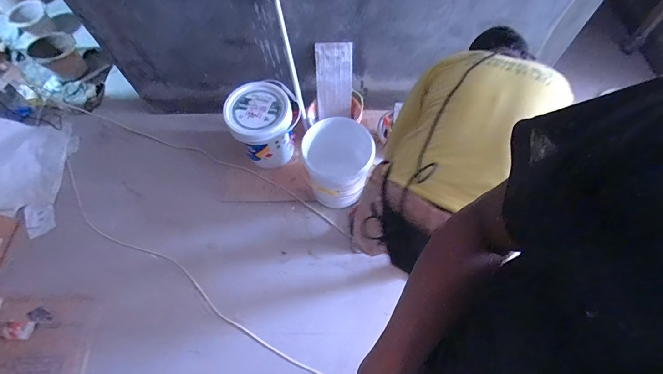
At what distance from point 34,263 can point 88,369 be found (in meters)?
0.582

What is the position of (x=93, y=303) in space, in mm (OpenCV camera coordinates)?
(-1070, 521, 1419)

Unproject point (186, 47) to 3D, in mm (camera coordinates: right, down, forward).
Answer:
(-719, -690, 1564)

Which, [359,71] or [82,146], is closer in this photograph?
[359,71]

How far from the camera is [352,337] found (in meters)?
1.337

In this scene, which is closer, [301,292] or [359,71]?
[301,292]

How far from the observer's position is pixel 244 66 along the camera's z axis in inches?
62.28

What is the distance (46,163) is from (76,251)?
0.611m

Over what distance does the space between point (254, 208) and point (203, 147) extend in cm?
47.0

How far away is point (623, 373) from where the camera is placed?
315 mm

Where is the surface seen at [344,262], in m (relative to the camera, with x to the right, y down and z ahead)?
(0.060, 0.348, 1.455)

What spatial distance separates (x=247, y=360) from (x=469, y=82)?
1278 mm

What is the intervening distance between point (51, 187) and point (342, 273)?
5.340 feet

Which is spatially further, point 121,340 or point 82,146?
point 82,146

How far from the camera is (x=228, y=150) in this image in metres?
1.733

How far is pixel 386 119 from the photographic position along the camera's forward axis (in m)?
1.603

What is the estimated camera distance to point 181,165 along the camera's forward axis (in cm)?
171.1

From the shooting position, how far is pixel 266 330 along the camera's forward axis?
1330 millimetres

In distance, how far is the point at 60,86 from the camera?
2.084m

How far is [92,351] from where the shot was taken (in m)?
1.324

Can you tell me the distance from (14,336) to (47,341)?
127 millimetres
